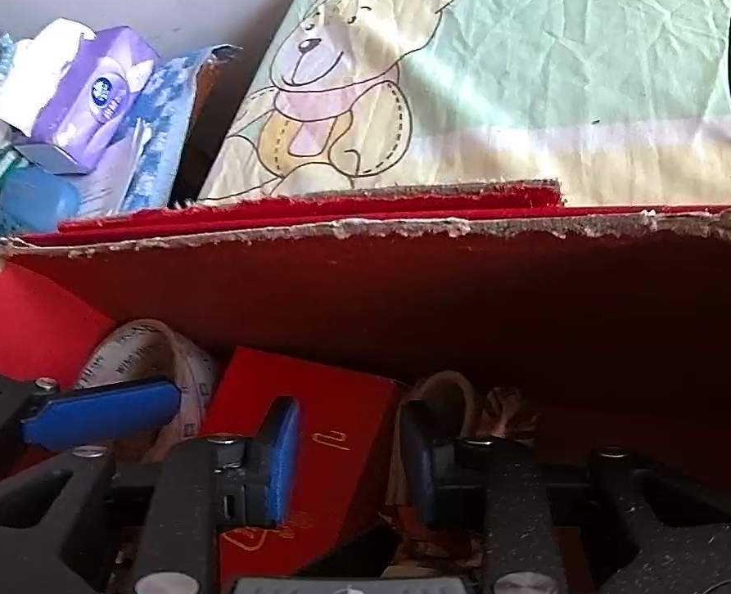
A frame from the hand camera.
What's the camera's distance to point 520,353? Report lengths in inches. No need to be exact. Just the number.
7
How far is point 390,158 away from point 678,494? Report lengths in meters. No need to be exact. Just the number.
0.29
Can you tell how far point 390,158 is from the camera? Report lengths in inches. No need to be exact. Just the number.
13
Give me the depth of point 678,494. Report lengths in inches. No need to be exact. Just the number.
3
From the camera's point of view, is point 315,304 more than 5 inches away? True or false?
True.
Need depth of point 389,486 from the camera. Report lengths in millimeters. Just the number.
202
